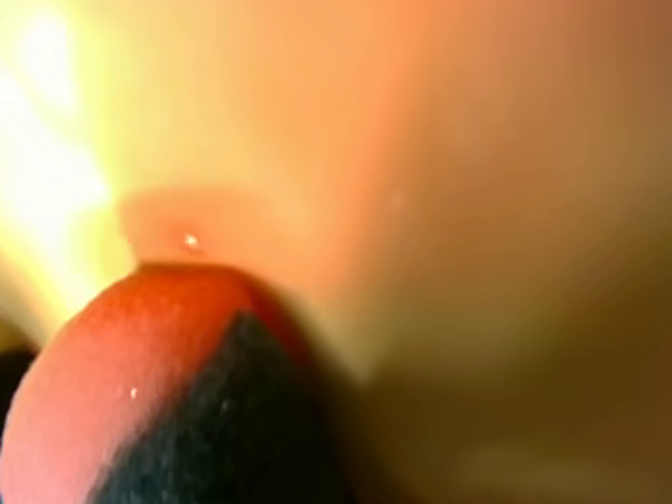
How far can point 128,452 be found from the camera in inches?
3.28

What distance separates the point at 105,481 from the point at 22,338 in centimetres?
6.0

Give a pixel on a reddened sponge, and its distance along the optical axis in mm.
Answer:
(112,416), 85 mm

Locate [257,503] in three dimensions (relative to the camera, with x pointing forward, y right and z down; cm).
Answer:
(8.2, -1.0, 3.4)

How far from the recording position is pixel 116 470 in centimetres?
8.4

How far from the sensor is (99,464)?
0.085 metres

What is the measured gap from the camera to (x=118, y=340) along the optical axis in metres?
0.087

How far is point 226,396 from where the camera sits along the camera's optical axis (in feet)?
0.269

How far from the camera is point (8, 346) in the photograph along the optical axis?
0.132 metres

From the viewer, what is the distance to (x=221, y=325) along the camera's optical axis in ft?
0.273

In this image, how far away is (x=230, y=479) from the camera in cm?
8.1

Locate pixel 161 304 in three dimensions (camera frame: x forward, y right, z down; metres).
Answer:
(0.087, -0.025, 0.007)
